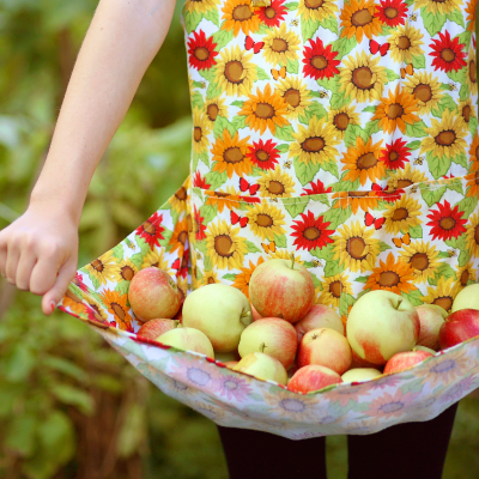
width of the apple seen at 382,326?
[A] 70 mm
[B] 134 mm
Answer: [A] 70 mm
At what distance from the camera does the apple seen at 382,326 appear?
[A] 2783 mm
[B] 496 mm
[C] 882 mm
[D] 1566 mm
Answer: [C] 882 mm
